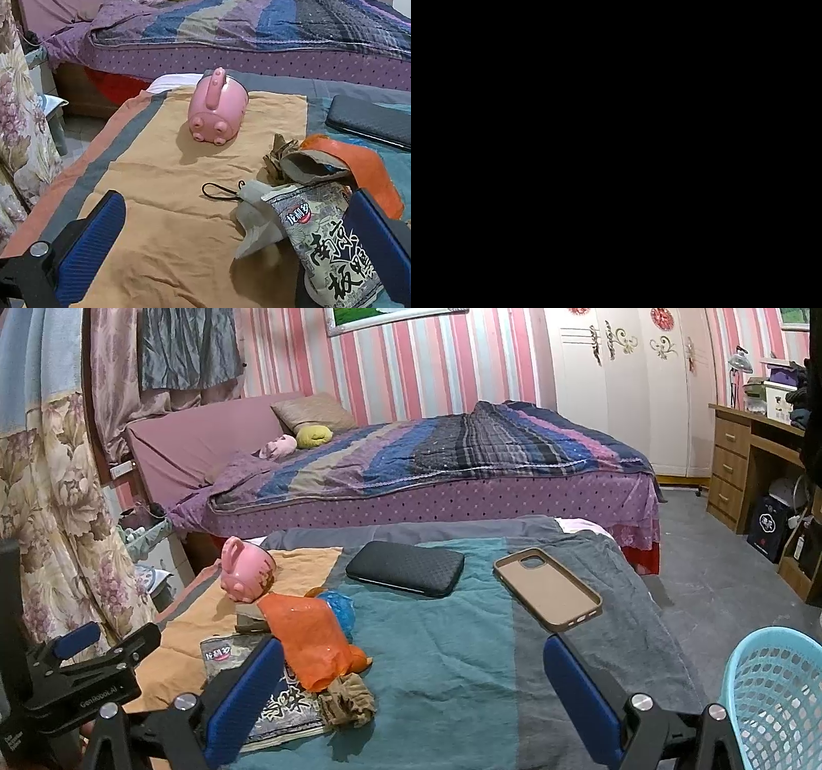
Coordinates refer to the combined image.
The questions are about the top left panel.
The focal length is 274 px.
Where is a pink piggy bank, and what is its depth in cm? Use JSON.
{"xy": [217, 111], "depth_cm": 32.9}
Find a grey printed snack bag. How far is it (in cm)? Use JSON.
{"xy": [328, 255], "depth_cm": 16.5}
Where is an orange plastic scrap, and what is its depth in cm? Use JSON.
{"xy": [368, 171], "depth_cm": 22.6}
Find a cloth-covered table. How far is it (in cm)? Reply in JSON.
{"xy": [191, 298], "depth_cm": 17.0}
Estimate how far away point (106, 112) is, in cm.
123.2
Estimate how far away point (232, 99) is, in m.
0.341
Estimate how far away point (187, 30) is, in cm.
100.8
